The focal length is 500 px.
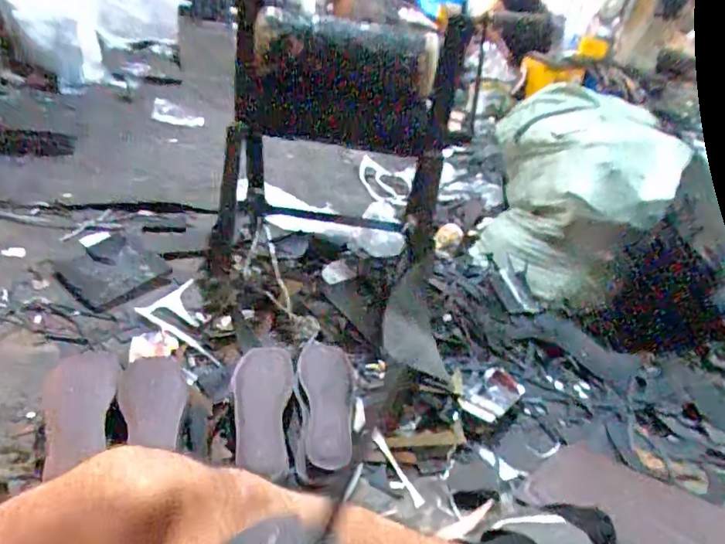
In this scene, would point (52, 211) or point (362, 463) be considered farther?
point (52, 211)

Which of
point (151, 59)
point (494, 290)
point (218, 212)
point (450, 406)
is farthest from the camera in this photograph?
point (151, 59)

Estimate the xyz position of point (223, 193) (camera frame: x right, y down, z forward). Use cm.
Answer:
(-31.1, -17.6, 113.1)

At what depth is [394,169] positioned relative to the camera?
1.606 metres

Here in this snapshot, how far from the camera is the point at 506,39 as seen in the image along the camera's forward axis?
220.0cm

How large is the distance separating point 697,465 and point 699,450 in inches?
1.76

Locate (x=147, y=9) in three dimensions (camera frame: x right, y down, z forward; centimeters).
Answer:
(-88.6, -108.0, 207.4)

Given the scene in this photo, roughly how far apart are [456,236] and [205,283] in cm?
62.1

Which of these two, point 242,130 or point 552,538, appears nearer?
point 552,538

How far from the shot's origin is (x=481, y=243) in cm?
123.2

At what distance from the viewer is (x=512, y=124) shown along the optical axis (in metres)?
1.420

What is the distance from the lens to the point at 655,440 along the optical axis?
0.815m

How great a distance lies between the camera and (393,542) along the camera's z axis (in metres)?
0.409

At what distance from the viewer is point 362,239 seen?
1.141 metres

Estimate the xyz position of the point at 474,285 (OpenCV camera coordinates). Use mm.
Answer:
(237, 29, 1064)

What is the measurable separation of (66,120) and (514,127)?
1417 millimetres

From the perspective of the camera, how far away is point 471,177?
1656mm

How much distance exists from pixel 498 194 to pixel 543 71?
1351 millimetres

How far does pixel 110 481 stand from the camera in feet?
0.853

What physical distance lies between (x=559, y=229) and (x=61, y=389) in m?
0.969

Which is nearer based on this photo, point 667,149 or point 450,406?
point 450,406

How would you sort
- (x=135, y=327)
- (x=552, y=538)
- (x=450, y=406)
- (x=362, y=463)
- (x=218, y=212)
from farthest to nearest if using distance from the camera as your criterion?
(x=218, y=212) → (x=135, y=327) → (x=450, y=406) → (x=362, y=463) → (x=552, y=538)

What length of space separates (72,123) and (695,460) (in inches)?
75.03
